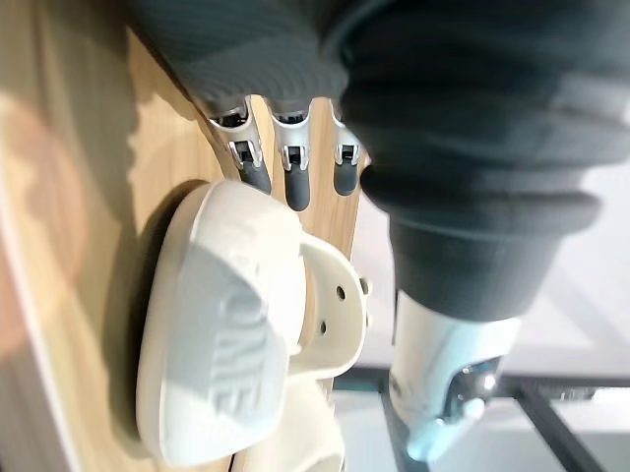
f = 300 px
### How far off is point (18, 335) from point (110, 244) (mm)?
22 millimeters

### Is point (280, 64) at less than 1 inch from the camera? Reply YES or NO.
NO

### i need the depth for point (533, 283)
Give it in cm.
Somewhere near 6.0 centimeters.

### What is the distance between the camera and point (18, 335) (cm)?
About 5.1 centimeters from the camera.

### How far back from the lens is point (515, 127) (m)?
Depth: 0.049 meters.

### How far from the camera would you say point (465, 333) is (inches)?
Depth: 2.4 inches.

